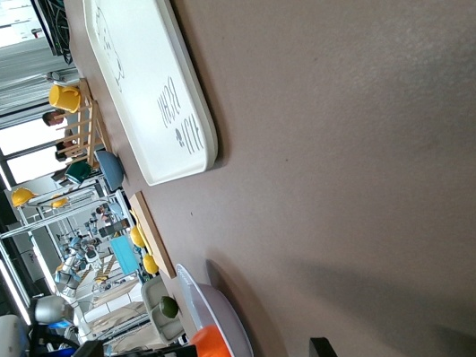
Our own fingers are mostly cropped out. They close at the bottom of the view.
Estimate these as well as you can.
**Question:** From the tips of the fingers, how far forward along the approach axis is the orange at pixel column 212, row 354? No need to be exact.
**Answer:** 24 cm

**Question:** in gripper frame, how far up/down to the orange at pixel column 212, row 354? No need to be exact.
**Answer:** down 14 cm

